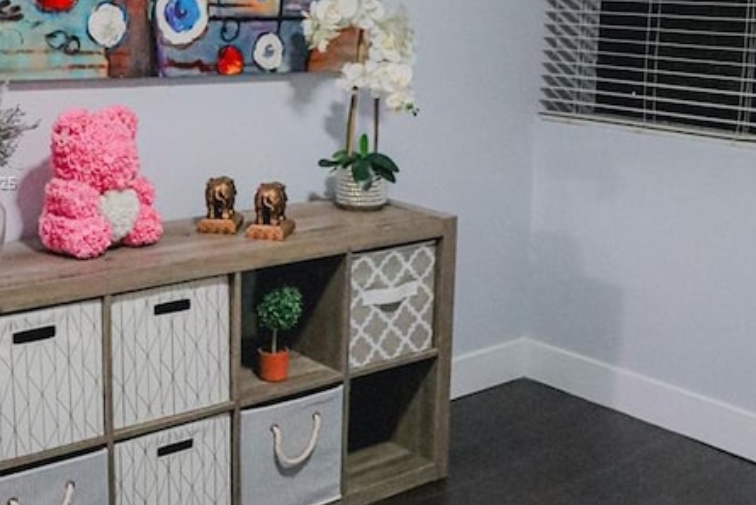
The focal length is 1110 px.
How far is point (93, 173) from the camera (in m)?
2.393
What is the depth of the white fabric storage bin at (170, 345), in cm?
242.2
